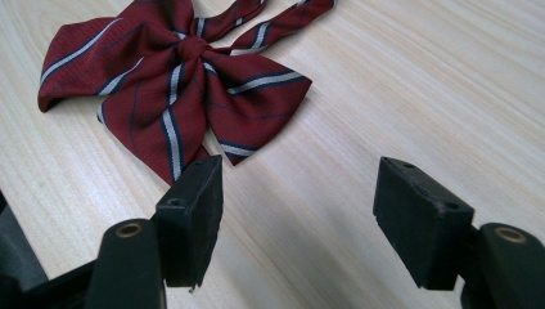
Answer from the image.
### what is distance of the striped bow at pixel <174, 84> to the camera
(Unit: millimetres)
147 mm

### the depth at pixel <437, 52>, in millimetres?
160 mm

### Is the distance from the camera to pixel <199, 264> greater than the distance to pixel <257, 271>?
No

